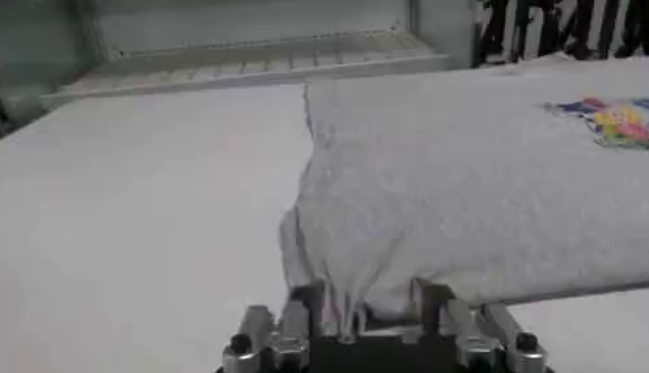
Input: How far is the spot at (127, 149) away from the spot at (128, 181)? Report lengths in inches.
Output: 3.2 inches.
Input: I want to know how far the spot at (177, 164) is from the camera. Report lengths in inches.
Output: 16.3 inches.
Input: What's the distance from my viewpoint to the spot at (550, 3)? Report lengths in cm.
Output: 96.6 centimetres.
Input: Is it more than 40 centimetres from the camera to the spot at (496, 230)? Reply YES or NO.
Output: NO.
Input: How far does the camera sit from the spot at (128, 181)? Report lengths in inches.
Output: 15.2 inches.
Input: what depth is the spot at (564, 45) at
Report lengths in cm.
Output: 110.9 centimetres.
